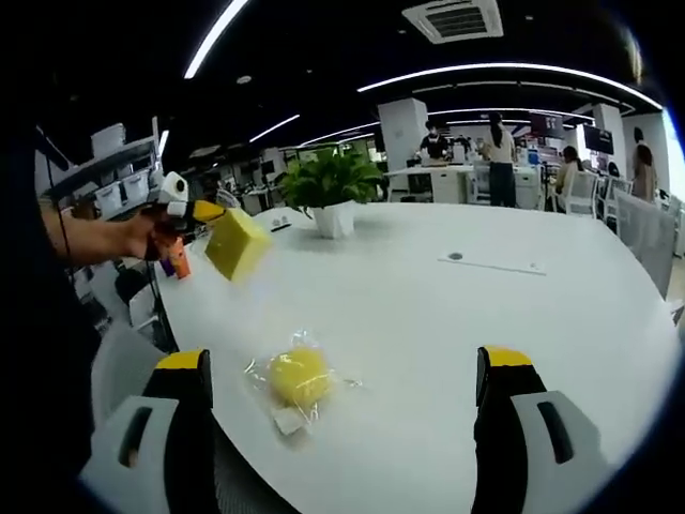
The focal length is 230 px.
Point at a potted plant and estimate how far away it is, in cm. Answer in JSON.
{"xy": [326, 184], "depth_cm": 68.0}
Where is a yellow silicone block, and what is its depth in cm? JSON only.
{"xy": [239, 243], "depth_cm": 27.5}
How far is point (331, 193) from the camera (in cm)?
74.5
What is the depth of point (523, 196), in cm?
213.0
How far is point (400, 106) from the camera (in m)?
4.598
